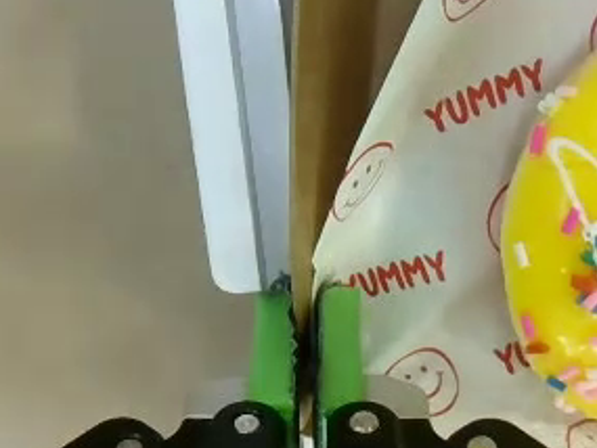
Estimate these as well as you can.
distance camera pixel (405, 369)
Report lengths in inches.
6.3 in

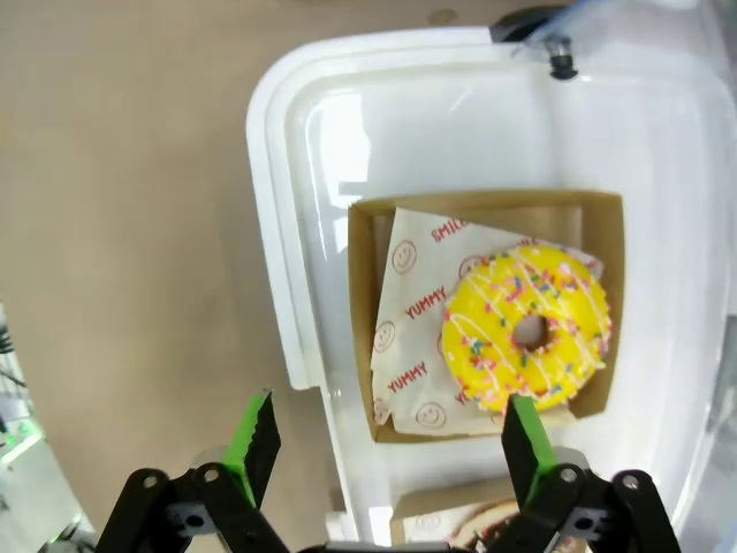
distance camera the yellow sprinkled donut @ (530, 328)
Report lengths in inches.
8.8 in

